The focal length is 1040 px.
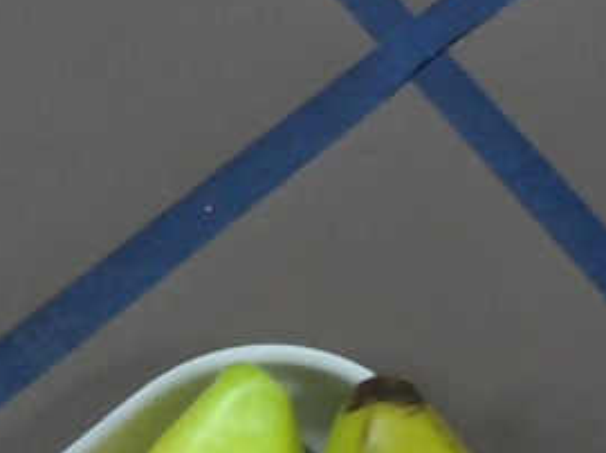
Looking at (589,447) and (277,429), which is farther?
(589,447)

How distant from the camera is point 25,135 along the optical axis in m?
0.203

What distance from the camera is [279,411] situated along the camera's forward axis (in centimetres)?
16.5

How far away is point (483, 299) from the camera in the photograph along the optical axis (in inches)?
7.68

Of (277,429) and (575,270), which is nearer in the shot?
(277,429)

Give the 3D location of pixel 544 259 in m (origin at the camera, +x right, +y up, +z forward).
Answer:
(0.046, -0.006, 0.197)

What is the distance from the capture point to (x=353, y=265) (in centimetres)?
19.7

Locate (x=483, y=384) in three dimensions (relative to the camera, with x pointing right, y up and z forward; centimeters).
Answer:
(3.3, -2.9, 19.1)

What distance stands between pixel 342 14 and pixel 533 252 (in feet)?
0.200

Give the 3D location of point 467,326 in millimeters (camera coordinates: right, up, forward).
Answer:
(31, -19, 194)

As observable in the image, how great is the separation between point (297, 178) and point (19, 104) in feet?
0.180

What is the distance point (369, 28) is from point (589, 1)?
4.6cm

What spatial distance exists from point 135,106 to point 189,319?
0.141ft

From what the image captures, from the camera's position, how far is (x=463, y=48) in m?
0.208

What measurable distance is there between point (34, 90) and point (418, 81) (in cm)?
7.4

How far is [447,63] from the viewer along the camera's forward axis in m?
0.207

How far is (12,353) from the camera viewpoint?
0.634ft

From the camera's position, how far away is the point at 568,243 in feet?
0.649

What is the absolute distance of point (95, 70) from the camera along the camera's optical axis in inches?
8.13

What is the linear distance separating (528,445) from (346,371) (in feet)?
0.124
